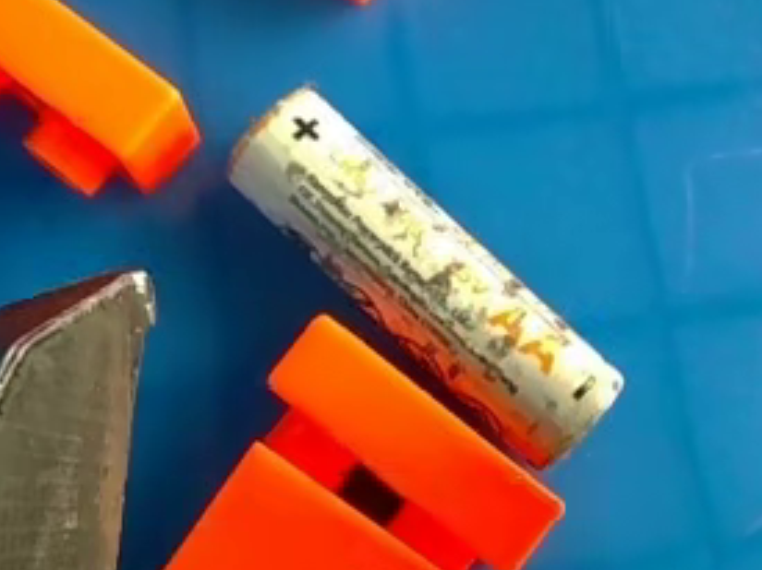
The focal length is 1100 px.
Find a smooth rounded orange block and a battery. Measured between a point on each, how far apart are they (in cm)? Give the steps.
Smooth rounded orange block: at (4, 34), depth ≈ 11.3 cm
Battery: at (522, 372), depth ≈ 11.1 cm
Offset in the image plane ≈ 6.4 cm
Depth offset = 11.3 - 11.1 = 0.2 cm
Total distance = √(offset in the image plane² + depth offset²) = √(6.4² + 0.2²) = 6.4 cm
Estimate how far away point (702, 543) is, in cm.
12.1
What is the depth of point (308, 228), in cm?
11.4
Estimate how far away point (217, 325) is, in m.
0.123
